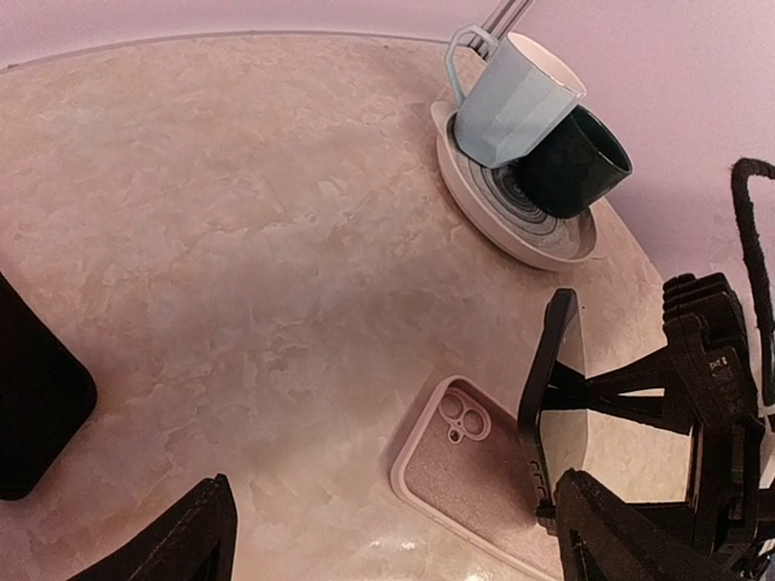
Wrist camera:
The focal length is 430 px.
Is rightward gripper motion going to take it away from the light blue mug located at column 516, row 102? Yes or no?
No.

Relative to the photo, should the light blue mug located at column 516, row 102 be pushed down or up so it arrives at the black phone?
Down.

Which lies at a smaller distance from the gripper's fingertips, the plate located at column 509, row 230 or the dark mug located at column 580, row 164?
The plate.

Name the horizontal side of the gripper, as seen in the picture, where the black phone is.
Right.

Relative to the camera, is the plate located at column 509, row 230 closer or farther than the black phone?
Farther.

